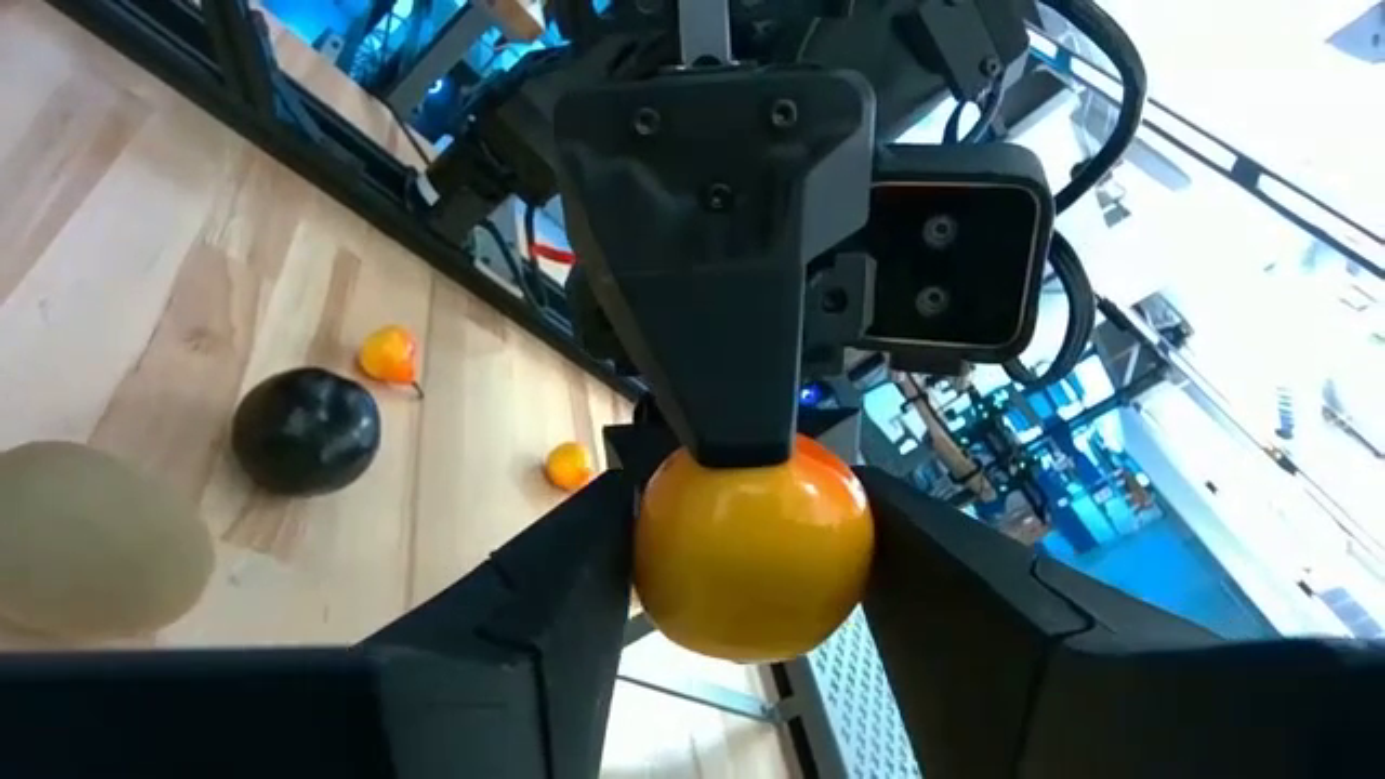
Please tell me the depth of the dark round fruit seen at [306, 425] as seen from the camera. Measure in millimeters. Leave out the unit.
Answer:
298
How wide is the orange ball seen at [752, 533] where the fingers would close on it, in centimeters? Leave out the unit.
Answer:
3.0
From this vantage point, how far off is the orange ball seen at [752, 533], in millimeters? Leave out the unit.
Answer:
83
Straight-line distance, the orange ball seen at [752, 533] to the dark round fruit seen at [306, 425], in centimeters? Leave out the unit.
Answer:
27.4
